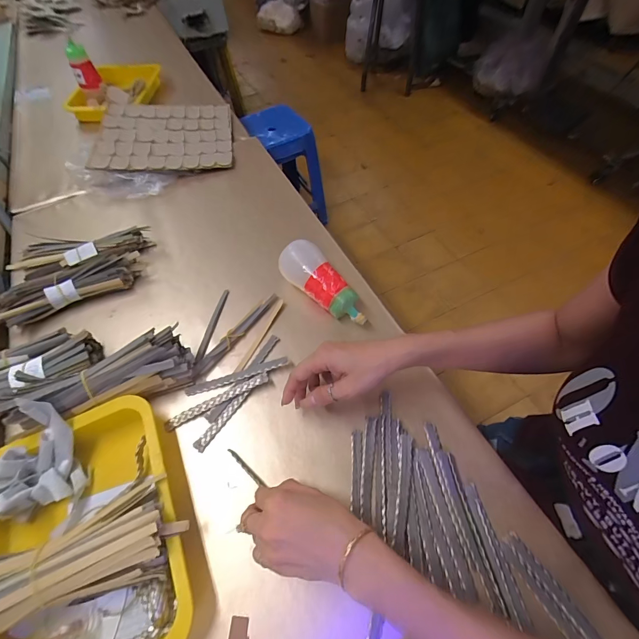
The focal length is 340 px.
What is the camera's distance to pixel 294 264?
0.490m

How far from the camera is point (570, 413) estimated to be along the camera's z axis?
258 millimetres

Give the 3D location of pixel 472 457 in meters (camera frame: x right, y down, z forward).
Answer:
(0.173, 0.156, 0.393)

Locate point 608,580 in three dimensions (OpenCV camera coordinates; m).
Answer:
(0.269, 0.242, 0.326)

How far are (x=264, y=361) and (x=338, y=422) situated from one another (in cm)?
12.6

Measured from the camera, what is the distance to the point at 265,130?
1.251 meters

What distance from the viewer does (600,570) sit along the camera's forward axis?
332 mm

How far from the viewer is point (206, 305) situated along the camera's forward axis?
0.522 metres

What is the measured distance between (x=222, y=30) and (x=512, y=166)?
1.561m

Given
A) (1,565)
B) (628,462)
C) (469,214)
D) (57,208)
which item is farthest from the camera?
(469,214)

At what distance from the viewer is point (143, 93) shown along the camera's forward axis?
2.787ft

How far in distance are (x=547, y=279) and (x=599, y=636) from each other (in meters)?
1.273

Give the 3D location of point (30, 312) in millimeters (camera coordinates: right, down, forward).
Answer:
(-426, -10, 495)

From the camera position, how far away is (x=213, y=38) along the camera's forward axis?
161.3 centimetres

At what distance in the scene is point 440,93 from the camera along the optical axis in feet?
6.770

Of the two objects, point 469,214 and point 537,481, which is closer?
point 537,481

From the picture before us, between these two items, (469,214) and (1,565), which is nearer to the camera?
(1,565)

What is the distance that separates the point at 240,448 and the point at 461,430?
10.35 inches

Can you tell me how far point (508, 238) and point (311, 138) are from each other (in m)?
0.937

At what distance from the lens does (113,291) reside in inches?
21.14

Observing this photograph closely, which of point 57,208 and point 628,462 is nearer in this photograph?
point 628,462

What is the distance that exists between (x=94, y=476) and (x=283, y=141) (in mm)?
1199

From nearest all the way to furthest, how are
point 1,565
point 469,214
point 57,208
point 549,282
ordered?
point 1,565 → point 57,208 → point 549,282 → point 469,214
